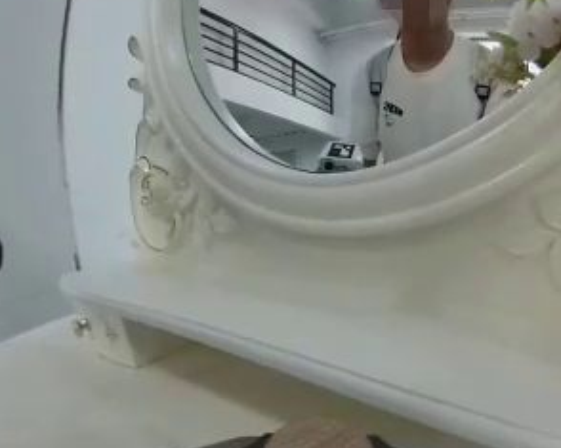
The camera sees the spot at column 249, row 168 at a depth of 279 millimeters.
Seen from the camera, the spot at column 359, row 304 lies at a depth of 228 millimeters.
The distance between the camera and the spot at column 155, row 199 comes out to 375 millimeters.
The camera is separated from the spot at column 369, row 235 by 217 millimeters.
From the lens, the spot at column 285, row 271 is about 281 millimeters away.
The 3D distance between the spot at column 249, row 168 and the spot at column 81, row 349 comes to 338 millimeters.
